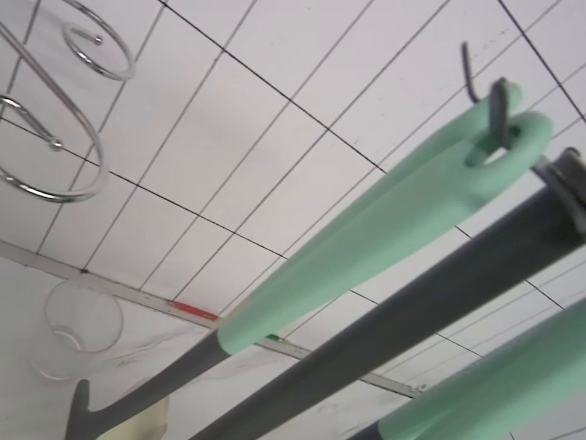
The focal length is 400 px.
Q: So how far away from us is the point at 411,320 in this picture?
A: 15.7 centimeters
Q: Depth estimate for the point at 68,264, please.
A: 44.5 centimeters
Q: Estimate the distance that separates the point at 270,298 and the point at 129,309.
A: 37.5 centimeters
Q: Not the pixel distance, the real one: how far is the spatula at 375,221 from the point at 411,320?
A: 5.0 centimeters
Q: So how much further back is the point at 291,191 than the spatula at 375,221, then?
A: 35.6 centimeters
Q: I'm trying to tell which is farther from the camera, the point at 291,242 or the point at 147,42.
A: the point at 291,242
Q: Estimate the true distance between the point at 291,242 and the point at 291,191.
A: 7.6 centimeters
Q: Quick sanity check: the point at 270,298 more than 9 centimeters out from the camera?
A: yes
